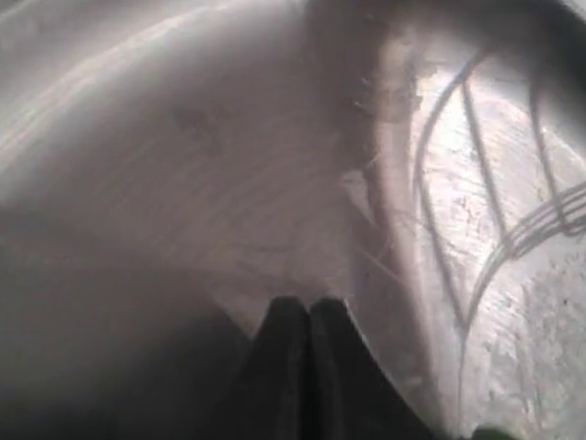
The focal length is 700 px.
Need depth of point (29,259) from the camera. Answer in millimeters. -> Estimated at 113 millimeters.
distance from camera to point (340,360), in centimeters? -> Roughly 9.5 centimeters from the viewpoint.
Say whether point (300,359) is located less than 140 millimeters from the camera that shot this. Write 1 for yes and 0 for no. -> 1
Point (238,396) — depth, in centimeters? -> Around 8.7 centimeters.
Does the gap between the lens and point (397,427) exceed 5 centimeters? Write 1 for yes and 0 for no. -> 1
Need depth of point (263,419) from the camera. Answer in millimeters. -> 82 millimeters or so.
